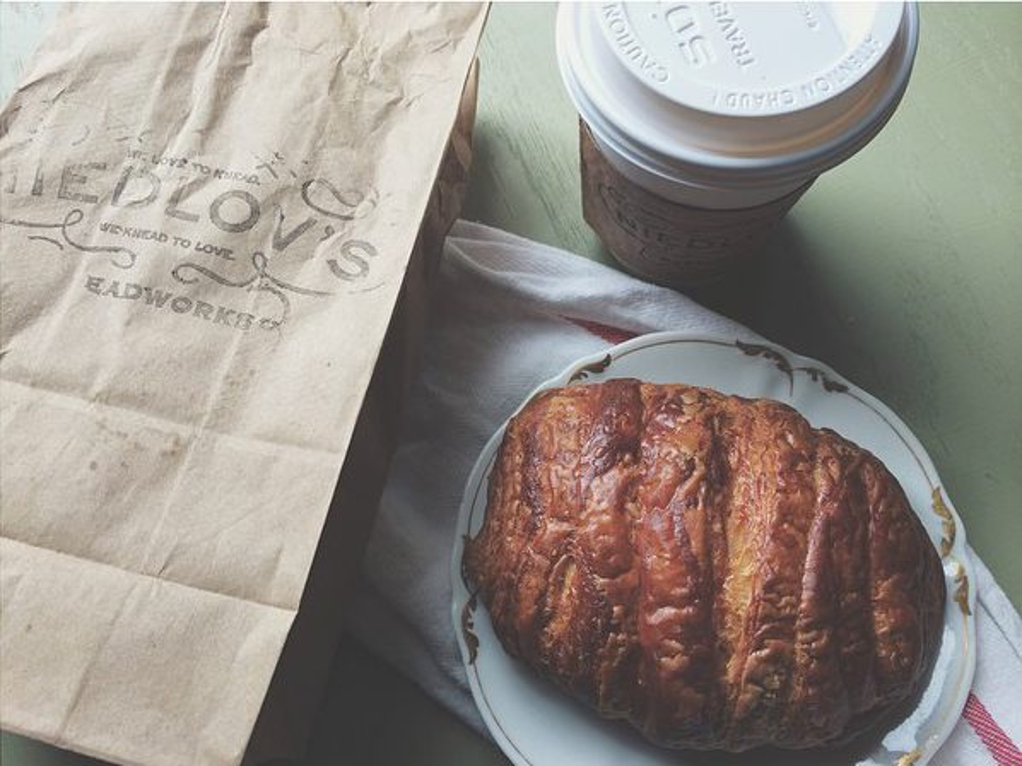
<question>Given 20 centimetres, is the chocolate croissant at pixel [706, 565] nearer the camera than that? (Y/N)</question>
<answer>N</answer>
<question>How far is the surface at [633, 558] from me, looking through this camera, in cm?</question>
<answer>43.9 centimetres</answer>
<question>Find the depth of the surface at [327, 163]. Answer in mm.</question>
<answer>455 millimetres</answer>
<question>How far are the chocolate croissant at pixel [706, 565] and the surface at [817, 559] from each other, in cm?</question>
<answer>3.2 centimetres</answer>
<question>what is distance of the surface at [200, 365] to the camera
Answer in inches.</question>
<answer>17.1 inches</answer>
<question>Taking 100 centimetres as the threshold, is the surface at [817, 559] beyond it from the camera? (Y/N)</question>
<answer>N</answer>
